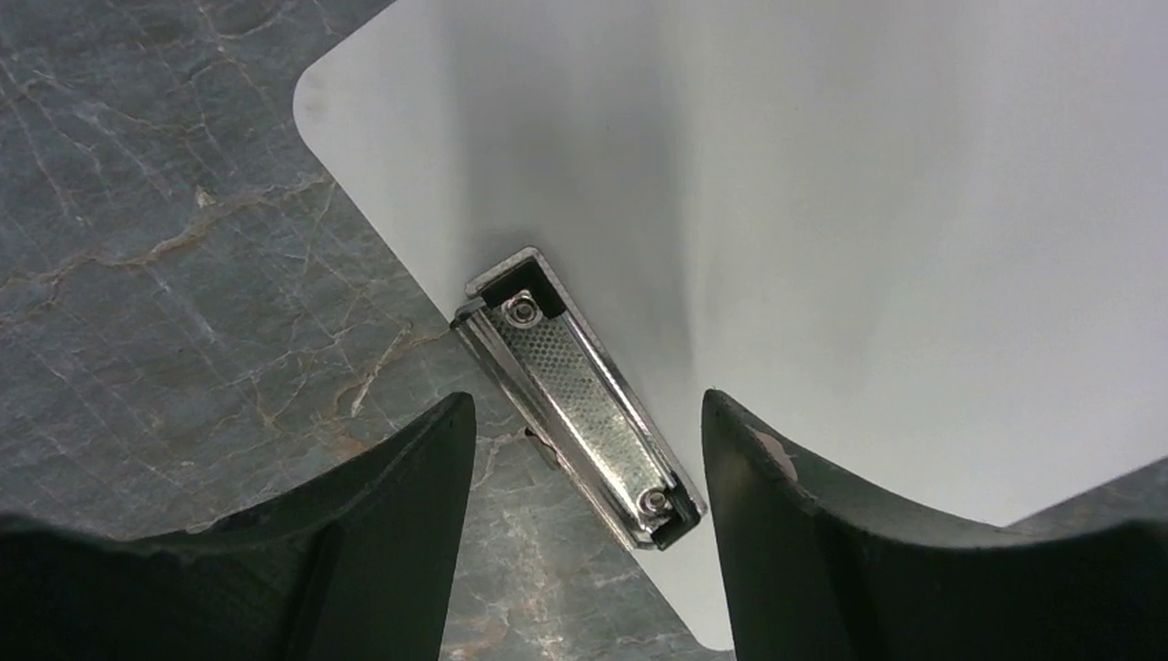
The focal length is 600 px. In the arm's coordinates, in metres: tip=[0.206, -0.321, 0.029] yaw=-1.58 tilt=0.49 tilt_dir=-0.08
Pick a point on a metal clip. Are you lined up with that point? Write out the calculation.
Metal clip: pixel (521, 327)
Where the gripper would land: (584, 382)
Offset right in the picture ~ -0.016 m
Offset up in the picture ~ 0.018 m
Picture right, in the arm's axes = (cos(yaw), sin(yaw)) = (cos(-1.58), sin(-1.58)) = (-0.009, -1.000)
Picture up, in the arm's axes = (-sin(yaw), cos(yaw)) = (1.000, -0.009)
Move = offset right * picture right + offset up * picture up = -0.016 * (-0.009, -1.000) + 0.018 * (1.000, -0.009) = (0.018, 0.016) m
Target = tip + move = (0.206, -0.321) + (0.018, 0.016) = (0.224, -0.305) m
Length of the move = sqrt(0.018**2 + 0.016**2) = 0.024 m
Lined up (within 0.02 m)? 0.024 >= 0.02, so no
